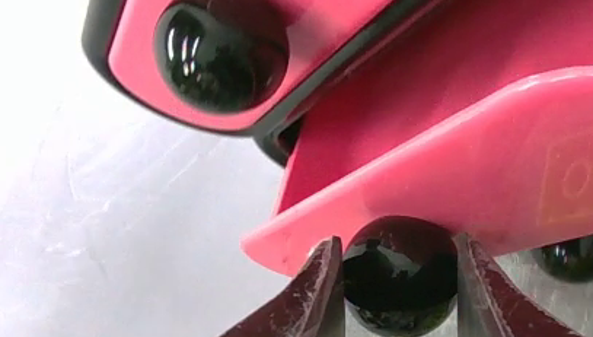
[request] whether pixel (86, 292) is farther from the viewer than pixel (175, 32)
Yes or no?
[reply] Yes
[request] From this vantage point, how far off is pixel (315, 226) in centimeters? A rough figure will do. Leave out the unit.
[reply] 17
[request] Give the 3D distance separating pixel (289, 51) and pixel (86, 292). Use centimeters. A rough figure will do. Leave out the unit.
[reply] 41
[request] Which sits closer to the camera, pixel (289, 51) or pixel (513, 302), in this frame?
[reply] pixel (513, 302)
